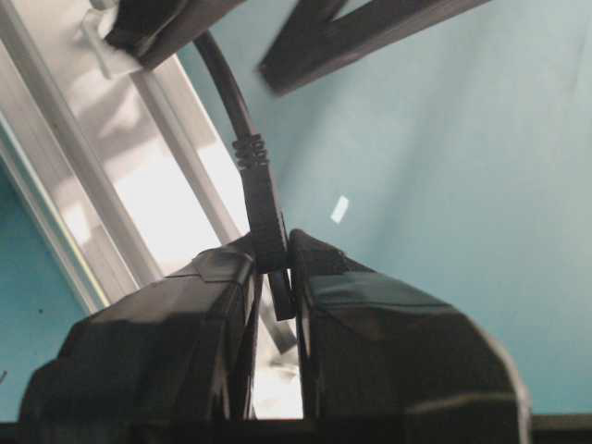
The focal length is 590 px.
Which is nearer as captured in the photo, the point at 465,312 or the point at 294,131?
the point at 294,131

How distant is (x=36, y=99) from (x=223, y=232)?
66 millimetres

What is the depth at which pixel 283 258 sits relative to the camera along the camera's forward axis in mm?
153

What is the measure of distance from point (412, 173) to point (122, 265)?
0.15 meters

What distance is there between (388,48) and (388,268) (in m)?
0.10

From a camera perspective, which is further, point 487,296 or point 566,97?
point 566,97

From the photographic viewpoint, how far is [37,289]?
180mm

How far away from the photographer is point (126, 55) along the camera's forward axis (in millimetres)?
170

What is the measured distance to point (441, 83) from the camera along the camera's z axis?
291 millimetres

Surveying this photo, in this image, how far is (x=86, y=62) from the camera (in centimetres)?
17.1

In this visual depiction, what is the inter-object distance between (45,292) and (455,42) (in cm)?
23.1

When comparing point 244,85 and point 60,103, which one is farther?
point 244,85

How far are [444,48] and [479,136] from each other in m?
0.05

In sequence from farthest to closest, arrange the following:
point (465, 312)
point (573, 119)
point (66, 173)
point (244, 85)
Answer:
1. point (573, 119)
2. point (465, 312)
3. point (244, 85)
4. point (66, 173)

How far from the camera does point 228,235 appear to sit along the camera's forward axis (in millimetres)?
187

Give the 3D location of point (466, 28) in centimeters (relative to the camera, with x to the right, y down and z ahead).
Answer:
(9.5, -10.0, 30.8)

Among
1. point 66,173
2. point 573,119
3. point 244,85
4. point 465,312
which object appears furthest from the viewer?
point 573,119

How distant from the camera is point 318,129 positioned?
0.25 m

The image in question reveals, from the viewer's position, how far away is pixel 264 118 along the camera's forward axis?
0.23 metres

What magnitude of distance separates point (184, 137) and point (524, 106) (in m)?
0.21

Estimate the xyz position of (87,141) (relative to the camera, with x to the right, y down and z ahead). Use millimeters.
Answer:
(-56, -22, 169)

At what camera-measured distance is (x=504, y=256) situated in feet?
0.96

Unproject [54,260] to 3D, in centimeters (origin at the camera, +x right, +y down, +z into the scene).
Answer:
(-7.2, 1.3, 18.3)
